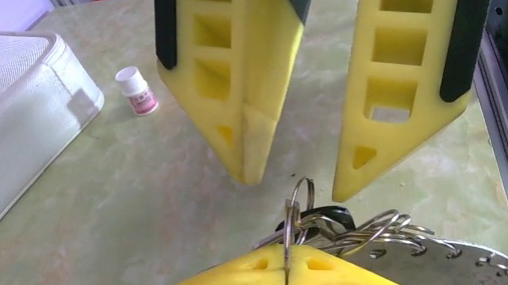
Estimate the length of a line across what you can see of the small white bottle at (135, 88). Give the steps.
True size ≈ 5.6 cm
Endpoints: (123, 69), (150, 113)
Size in pixels = √((150 − 123)² + (113 − 69)²) = 52 px
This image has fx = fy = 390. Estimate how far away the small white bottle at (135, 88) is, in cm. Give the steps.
Depth = focal length × true size ÷ size in pixels = 390 × 5.6 ÷ 52 = 42.0 cm
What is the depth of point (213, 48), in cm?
9.9
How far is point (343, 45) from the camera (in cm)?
45.7
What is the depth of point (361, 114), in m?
0.090
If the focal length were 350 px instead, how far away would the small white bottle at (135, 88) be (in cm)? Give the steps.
Depth = focal length × true size ÷ size in pixels = 350 × 5.6 ÷ 52 = 37.7 cm
